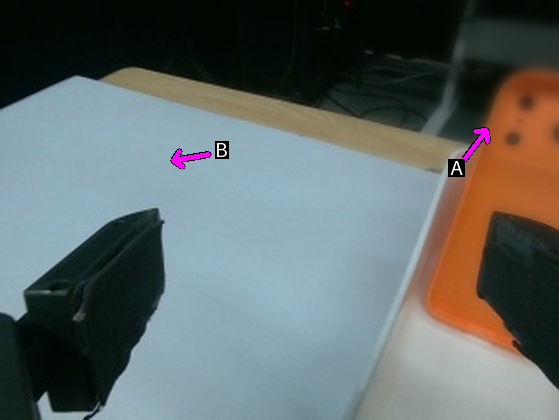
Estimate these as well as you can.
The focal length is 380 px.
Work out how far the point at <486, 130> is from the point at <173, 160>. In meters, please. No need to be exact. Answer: 0.30 metres
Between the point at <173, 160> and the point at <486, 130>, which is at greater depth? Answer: the point at <173, 160>
